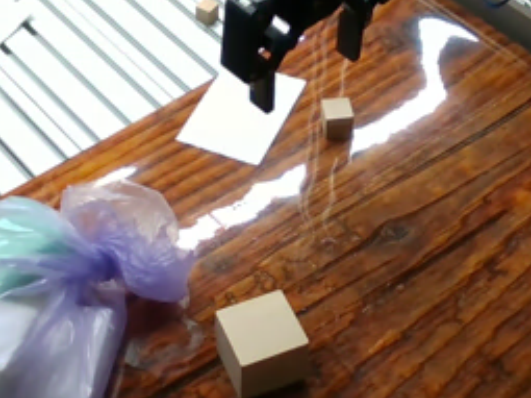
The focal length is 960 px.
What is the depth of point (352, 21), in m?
0.734
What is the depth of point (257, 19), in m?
0.638
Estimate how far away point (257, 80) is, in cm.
69.1
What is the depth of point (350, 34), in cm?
74.4
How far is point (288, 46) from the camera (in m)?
0.674
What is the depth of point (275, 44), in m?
0.672
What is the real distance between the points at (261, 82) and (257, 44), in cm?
4.3
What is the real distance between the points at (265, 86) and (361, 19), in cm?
9.7
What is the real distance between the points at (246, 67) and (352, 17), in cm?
11.7
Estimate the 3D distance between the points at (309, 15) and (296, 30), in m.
0.013
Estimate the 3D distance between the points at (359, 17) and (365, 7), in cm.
1.4
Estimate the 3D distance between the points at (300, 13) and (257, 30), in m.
0.037
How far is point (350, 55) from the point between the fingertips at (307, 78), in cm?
4.3
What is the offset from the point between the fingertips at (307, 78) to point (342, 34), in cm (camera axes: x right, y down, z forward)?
2.8, -3.6, 0.9
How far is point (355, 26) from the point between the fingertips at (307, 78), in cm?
5.3
